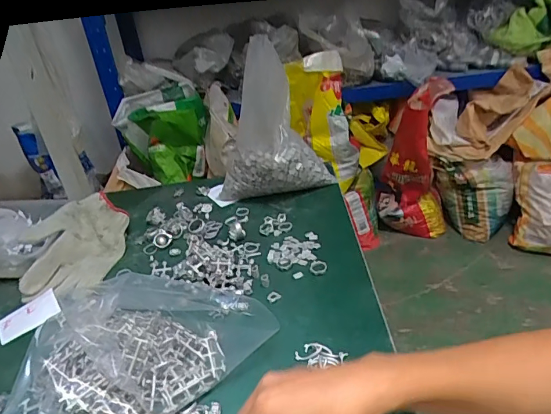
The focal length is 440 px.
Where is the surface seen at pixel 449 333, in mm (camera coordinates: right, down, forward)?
(568, 412, 1427)

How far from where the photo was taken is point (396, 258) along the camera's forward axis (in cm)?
171.0

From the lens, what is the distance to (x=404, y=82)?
175.8 centimetres

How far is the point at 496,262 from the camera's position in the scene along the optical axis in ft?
5.42

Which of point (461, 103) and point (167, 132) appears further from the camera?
point (461, 103)

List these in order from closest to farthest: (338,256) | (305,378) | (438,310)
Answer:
(305,378)
(338,256)
(438,310)

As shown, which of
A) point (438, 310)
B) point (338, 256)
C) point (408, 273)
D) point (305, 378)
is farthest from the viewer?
point (408, 273)

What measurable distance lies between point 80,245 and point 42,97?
0.22 metres

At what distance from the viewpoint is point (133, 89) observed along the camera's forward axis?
64.81 inches

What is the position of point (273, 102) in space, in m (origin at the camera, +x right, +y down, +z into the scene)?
(-0.003, -0.164, 0.688)

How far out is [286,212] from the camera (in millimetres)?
691

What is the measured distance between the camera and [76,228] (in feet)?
2.16

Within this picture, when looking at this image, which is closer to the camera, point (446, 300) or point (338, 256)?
point (338, 256)

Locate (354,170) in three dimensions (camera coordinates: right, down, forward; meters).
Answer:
(0.315, -0.147, 1.746)

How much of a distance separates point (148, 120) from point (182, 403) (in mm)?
1258

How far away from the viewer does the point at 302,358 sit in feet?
1.50

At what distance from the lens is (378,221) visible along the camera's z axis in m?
1.84

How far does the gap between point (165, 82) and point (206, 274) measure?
1297 millimetres

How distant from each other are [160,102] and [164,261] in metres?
1.12

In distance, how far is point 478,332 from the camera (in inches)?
56.22

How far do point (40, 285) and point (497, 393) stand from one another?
1.835 ft

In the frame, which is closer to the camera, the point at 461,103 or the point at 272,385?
the point at 272,385

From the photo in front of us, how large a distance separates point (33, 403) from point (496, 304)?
144.0 centimetres
